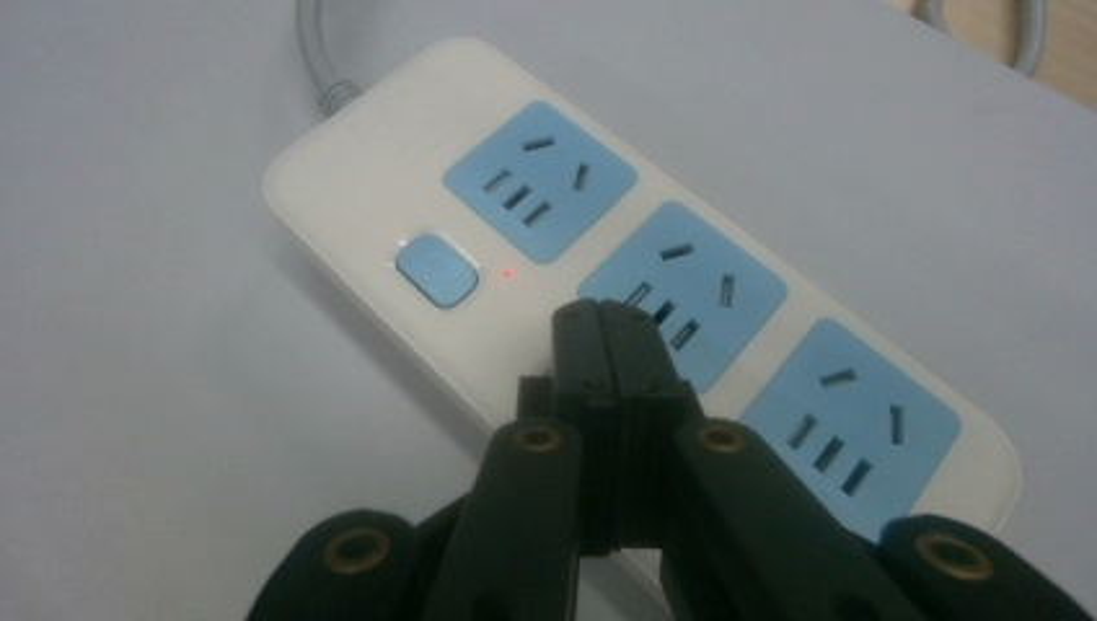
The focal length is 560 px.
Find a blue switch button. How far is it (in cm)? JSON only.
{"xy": [433, 265], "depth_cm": 12.3}
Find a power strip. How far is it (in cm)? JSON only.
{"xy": [474, 208], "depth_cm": 12.8}
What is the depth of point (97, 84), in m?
0.177
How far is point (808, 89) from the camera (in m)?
0.184
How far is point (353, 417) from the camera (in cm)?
13.9
